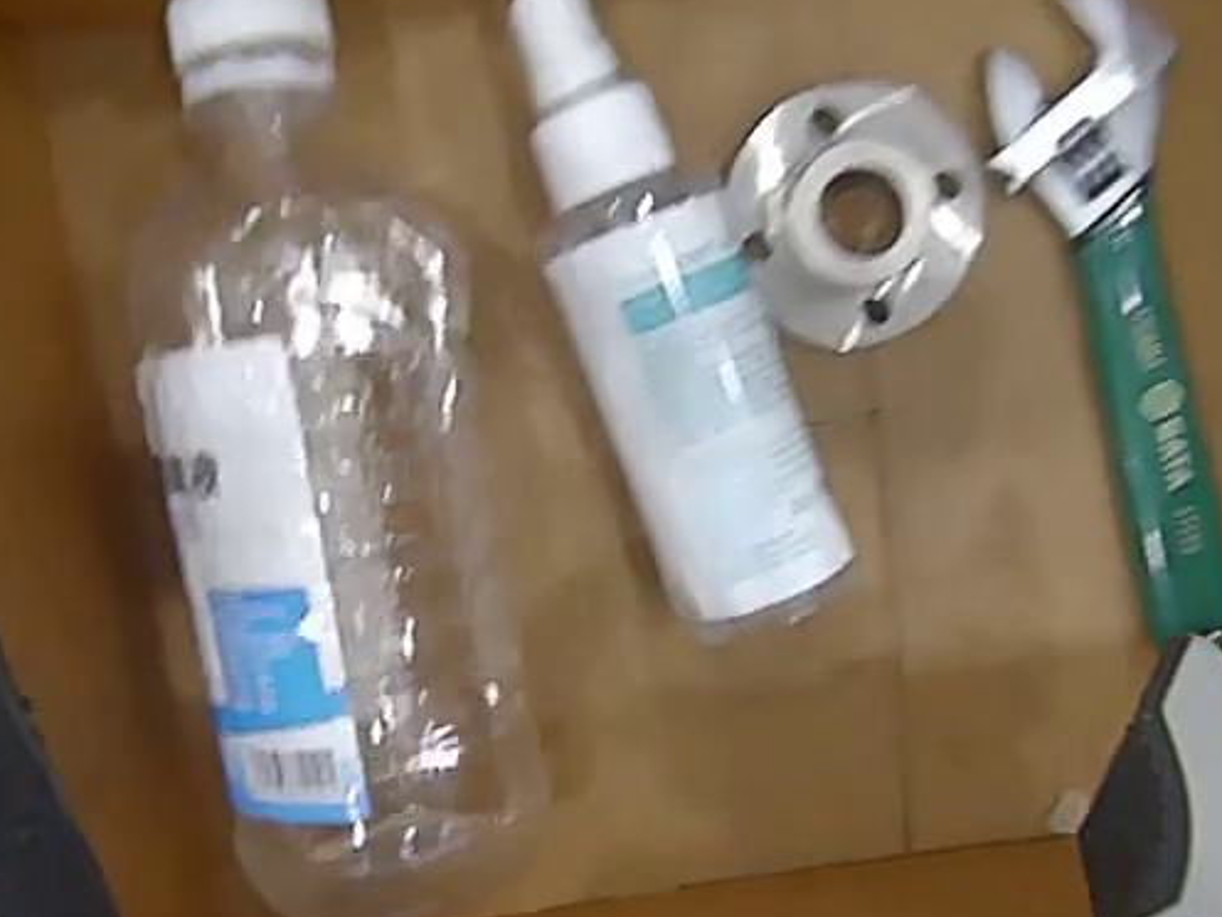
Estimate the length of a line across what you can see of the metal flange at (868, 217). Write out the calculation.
Physical size ≈ 5.6 cm
Edge pixels: (823, 85), (908, 332)
Size in the image = √((908 − 823)² + (332 − 85)²) = 261 px
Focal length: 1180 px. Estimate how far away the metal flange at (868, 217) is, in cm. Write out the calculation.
Distance from the camera = focal length × physical size / size in the image = 1180 × 5.6 / 261 = 25.3 cm
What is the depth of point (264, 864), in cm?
23.7
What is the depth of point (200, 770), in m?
0.294
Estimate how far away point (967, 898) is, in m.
0.276
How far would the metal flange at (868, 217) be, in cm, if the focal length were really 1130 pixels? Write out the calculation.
Distance from the camera = focal length × physical size / size in the image = 1130 × 5.6 / 261 = 24.2 cm
